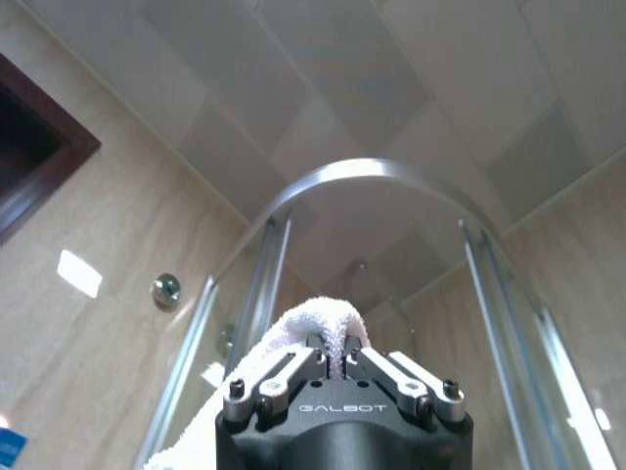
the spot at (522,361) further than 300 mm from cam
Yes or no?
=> yes
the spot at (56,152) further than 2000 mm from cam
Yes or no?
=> no
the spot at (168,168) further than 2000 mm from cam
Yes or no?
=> no
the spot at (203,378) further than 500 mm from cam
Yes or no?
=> yes
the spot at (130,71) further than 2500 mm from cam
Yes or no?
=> no
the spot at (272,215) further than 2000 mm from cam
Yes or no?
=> no
